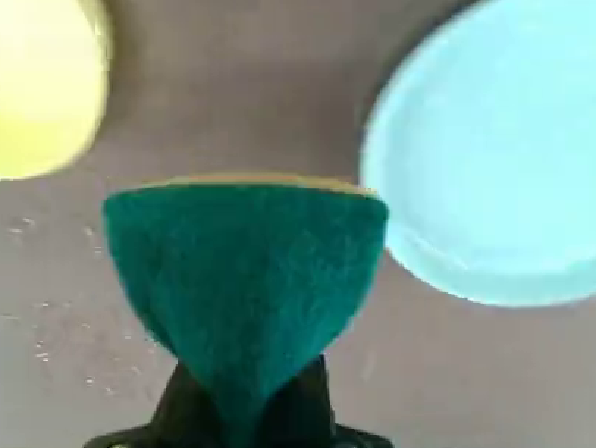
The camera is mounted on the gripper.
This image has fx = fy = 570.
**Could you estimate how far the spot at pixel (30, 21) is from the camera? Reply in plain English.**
Close to 25.8 cm.

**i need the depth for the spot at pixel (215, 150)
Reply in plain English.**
Looks like 30.3 cm.

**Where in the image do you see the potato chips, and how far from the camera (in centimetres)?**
I don't see any potato chips in this image.

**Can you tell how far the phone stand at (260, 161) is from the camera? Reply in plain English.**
I don't see the phone stand anywhere in the frame.

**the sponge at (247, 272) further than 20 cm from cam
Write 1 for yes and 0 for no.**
0

